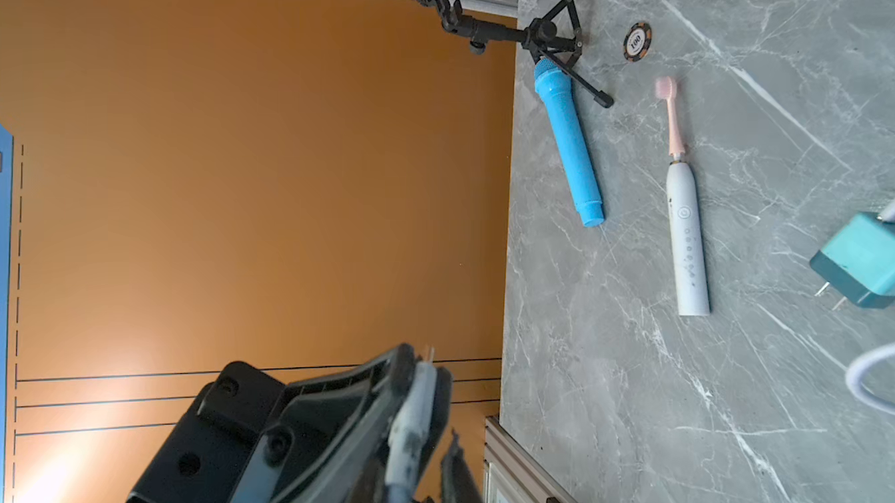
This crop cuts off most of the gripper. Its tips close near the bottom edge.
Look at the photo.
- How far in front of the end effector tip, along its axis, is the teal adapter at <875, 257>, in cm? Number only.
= 18.1
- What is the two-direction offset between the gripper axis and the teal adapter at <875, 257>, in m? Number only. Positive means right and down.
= (0.285, 0.053)
